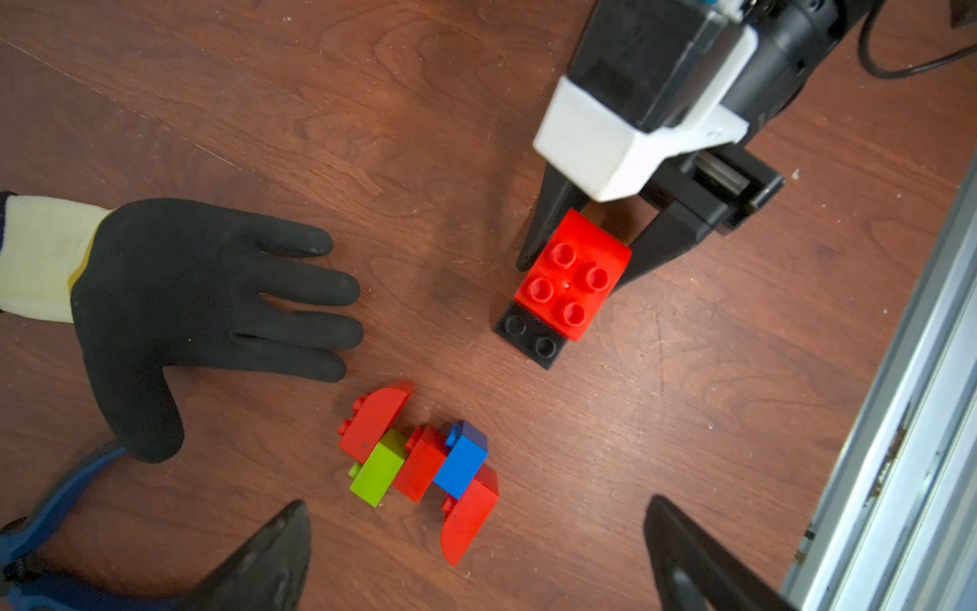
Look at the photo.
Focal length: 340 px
**Question:** Does reaching the black brick at (527, 339) mean moving the hand left or right?
**Answer:** Right.

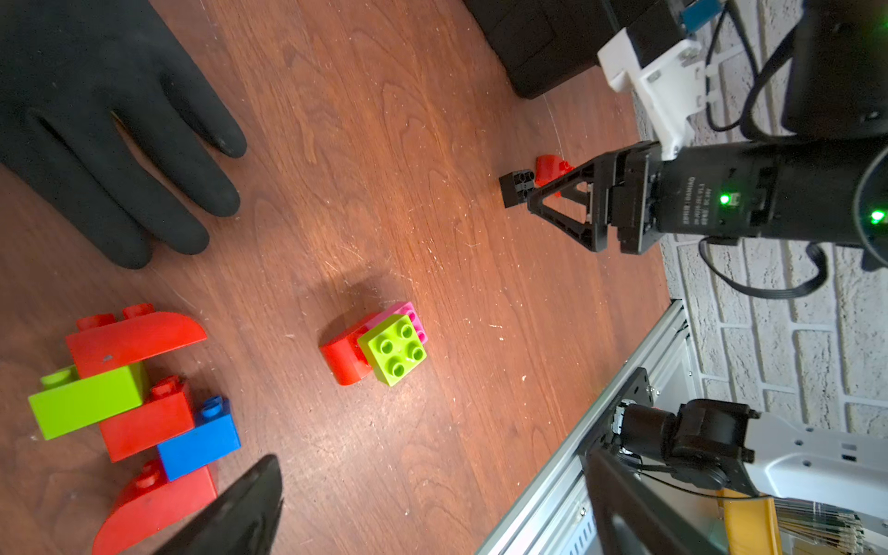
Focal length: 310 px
**Question:** Does reaching the black glove at (110, 129) mean moving the hand left or right?
**Answer:** Left.

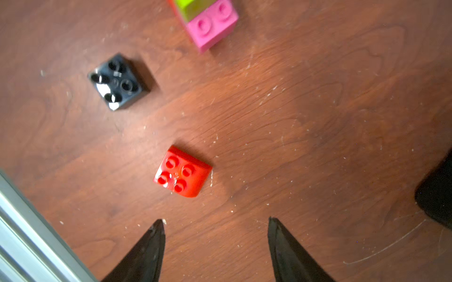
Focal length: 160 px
**Question:** Does reaching the small red brick at (183, 172) mean moving the hand left or right?
**Answer:** Left.

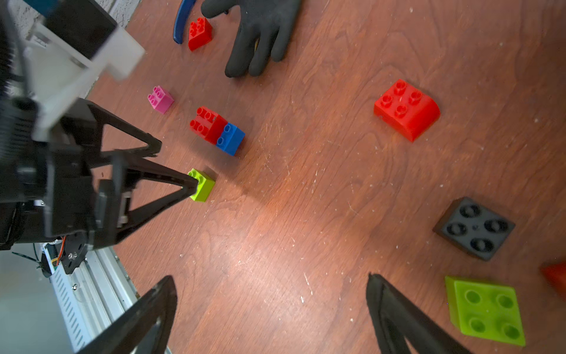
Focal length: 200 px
**Question:** Does reaching the black brick at (474, 229) mean moving the hand left or right?
**Answer:** Right.

